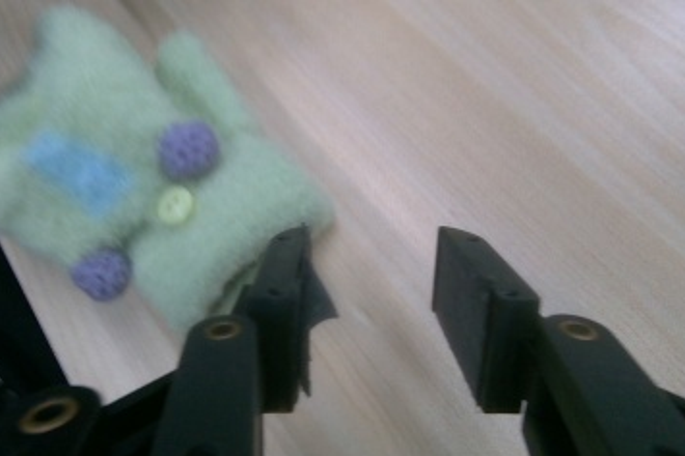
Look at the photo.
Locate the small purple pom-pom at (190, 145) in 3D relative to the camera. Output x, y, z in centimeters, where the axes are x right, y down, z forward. -4.0, -2.3, 11.5
